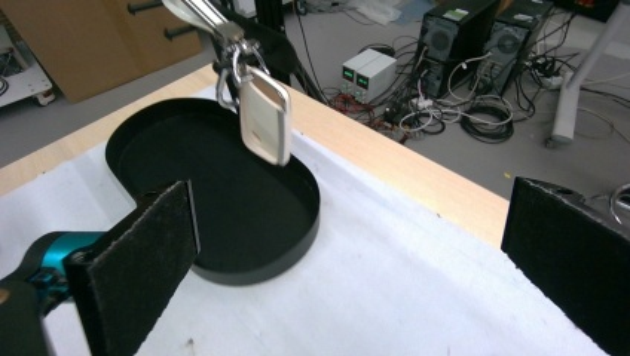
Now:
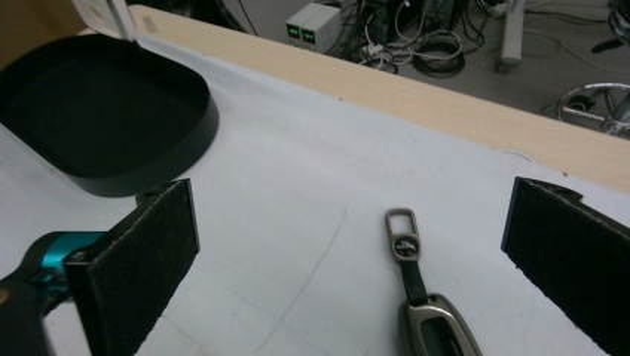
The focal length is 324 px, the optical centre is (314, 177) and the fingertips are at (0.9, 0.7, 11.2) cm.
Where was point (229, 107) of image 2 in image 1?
[328, 201]
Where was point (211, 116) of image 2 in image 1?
[319, 216]
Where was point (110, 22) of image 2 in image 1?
[271, 144]
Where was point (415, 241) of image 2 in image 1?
out of view
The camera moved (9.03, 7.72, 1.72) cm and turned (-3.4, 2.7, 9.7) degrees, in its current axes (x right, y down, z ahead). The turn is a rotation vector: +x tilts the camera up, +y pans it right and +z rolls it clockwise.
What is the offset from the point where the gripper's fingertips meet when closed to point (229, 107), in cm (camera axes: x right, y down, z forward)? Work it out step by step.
Match in image 1: (328, 201)
Lens distortion: small
Without the rotation = (328, 201) rotated by (3.4, -2.7, -9.7) degrees = (315, 180)
Parallax in x = 315 - 229 = 86 px
Pixels from centre = 315 - 314 = 1 px
Depth = (focal length * move right - pixels from centre * move ahead) / parallax = (324 * 9.03 - 1 * 1.72) / 86 = (2925.72 - 1.72) / 86 = 2924 / 86 = 34.0 cm
Right of the camera = (x - centre x) * depth / focal length = (229 - 314) * 34.0 / 324 = -8.9 cm
Down from the camera = (y - centre y) * depth / focal length = (107 - 177) * 34.0 / 324 = -7.3 cm
Offset = (right, down, depth) - fingertips = (-8.9, -7.3, 34.0) - (0.9, 0.7, 11.2) = (-9.8, -8.0, 22.8) cm
Would closing now pinch that exact spot? no
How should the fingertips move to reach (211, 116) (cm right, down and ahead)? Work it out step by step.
Match in image 1: (319, 216)
Lens distortion: small
Without the rotation = (319, 216) rotated by (3.4, -2.7, -9.7) degrees = (309, 197)
Parallax in x = 309 - 211 = 98 px
Pixels from centre = 309 - 314 = -5 px
Depth = (focal length * move right - pixels from centre * move ahead) / parallax = (324 * 9.03 - (-5) * 1.72) / 98 = (2925.72 - (-8.6)) / 98 = 2934.32 / 98 = 29.9 cm
Right of the camera = (x - centre x) * depth / focal length = (211 - 314) * 29.9 / 324 = -9.5 cm
Down from the camera = (y - centre y) * depth / focal length = (116 - 177) * 29.9 / 324 = -5.6 cm
Offset = (right, down, depth) - fingertips = (-9.5, -5.6, 29.9) - (0.9, 0.7, 11.2) = (-10.4, -6.3, 18.7) cm
Would closing now pinch that exact spot? no
